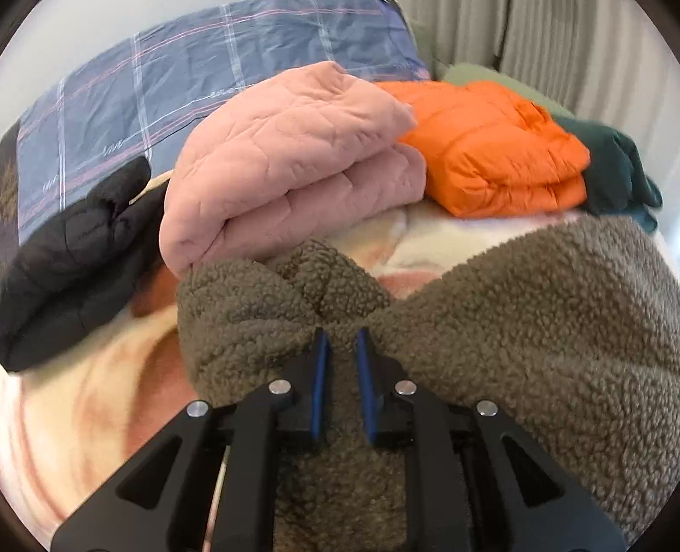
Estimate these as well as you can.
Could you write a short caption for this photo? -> A two-fingered gripper reaches toward clothes folded on a bed.
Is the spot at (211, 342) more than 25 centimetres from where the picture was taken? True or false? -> False
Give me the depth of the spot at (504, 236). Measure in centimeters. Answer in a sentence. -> I'd estimate 20.3 centimetres.
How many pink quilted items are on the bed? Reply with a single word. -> One
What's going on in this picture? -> A black gripper is positioned over a fuzzy brown fleece item on a bed, with folded black, pink, orange and dark green items lying behind it near a blue plaid fabric.
